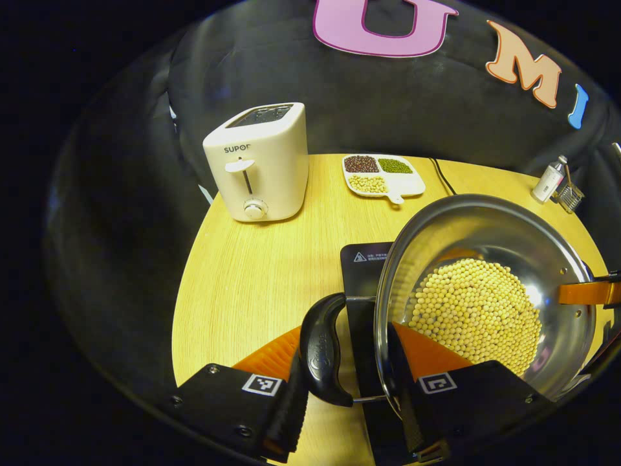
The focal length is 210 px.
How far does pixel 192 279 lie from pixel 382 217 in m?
0.303

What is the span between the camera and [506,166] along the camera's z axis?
397 mm

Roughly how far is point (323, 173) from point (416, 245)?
0.300 meters

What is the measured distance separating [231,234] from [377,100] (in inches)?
15.87

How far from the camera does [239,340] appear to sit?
19.3 cm

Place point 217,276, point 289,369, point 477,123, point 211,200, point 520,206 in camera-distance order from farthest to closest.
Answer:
1. point 211,200
2. point 477,123
3. point 217,276
4. point 520,206
5. point 289,369

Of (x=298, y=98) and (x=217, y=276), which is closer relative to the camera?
(x=217, y=276)

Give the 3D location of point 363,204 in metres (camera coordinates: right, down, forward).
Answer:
(0.086, -0.053, 0.330)

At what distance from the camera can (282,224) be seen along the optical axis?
30.7cm

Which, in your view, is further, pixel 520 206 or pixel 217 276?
pixel 217 276

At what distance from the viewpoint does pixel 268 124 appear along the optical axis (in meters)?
0.212

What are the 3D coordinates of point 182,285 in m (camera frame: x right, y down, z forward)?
(-0.184, 0.079, 0.242)

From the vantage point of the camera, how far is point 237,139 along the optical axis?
0.650 feet

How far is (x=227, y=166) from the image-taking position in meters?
0.217

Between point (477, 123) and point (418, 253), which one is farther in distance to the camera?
point (477, 123)

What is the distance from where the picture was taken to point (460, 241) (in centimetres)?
17.2

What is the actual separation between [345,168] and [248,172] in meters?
0.220

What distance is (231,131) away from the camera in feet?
0.690

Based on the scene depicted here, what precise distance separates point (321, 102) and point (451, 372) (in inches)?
18.93

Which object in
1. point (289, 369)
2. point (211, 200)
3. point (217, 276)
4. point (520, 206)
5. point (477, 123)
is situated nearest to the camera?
point (289, 369)

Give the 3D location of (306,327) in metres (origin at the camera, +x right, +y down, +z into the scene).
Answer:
(-0.005, 0.062, 0.109)

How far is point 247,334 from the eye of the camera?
198mm

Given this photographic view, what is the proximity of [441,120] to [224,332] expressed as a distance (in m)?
0.600
